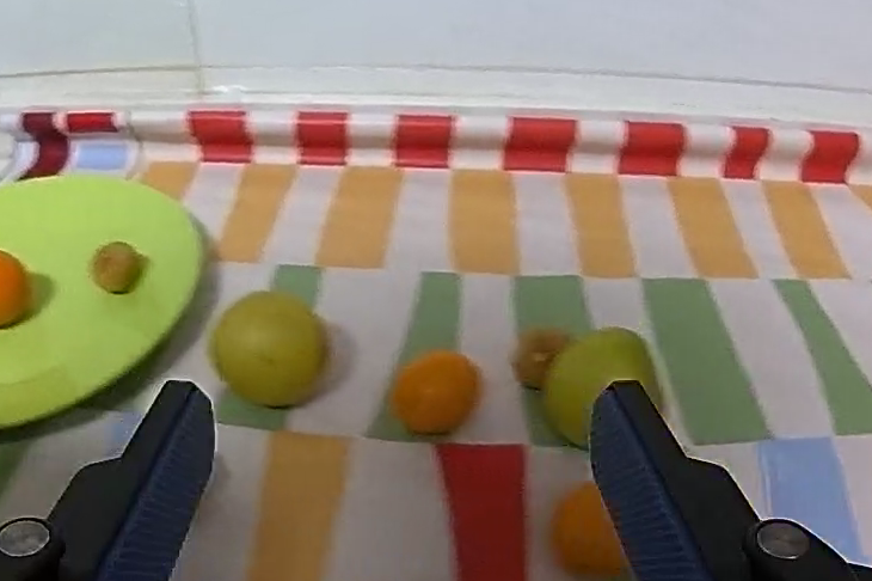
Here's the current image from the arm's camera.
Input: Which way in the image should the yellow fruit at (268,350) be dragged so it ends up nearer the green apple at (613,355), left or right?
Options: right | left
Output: right
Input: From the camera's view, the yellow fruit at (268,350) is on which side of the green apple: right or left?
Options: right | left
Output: left
